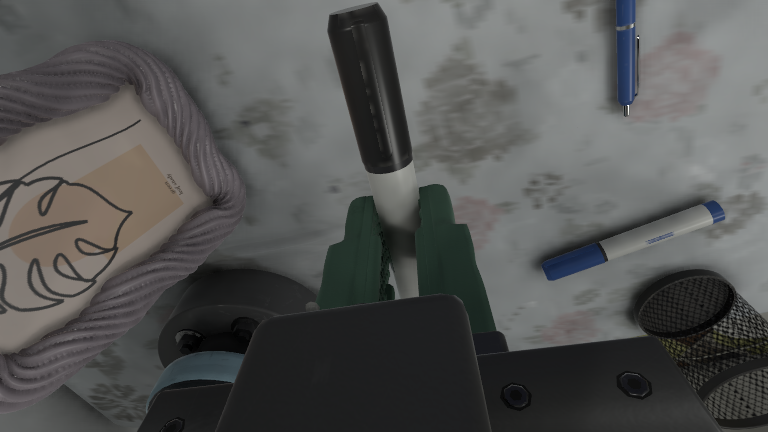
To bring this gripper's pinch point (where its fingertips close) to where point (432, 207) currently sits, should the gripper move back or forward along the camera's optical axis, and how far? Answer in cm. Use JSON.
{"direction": "back", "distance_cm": 2.4}

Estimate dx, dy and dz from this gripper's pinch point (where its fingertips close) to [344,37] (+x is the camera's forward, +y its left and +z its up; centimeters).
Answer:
(-4.9, 1.9, 5.1)

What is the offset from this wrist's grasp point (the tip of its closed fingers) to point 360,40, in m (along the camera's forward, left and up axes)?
(-0.051, 0.014, 0.049)

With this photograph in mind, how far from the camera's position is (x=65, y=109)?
0.206 metres

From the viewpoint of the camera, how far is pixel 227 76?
0.266 metres

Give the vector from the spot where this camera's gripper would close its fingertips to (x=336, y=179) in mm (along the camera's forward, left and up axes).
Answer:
(149, 45, 30)

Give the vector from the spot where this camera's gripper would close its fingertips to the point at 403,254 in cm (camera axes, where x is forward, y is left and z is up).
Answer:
(-0.7, 0.0, -1.3)

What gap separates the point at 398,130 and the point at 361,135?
0.012 metres

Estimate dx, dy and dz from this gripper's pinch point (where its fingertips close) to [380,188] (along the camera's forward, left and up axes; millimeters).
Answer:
(-22, 9, 11)

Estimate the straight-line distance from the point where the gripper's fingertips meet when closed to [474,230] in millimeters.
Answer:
186

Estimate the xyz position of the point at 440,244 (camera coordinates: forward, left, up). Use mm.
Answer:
(115, -17, -8)

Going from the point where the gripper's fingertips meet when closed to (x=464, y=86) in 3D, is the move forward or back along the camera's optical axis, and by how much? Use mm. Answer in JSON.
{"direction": "forward", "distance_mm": 108}

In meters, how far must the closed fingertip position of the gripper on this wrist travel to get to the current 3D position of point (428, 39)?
0.148

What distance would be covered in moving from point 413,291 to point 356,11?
4.09 inches

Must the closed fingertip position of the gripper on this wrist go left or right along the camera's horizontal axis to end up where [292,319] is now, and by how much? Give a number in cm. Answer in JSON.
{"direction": "left", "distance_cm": 2.1}

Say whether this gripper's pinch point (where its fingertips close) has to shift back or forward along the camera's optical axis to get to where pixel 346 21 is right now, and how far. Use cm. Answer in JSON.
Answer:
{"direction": "back", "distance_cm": 5.0}

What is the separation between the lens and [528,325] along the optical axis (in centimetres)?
39.2

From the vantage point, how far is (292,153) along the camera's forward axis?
29.6 centimetres

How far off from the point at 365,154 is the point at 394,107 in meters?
0.018

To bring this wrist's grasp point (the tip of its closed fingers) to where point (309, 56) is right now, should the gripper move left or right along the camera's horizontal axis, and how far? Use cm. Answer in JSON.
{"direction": "left", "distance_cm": 5.7}
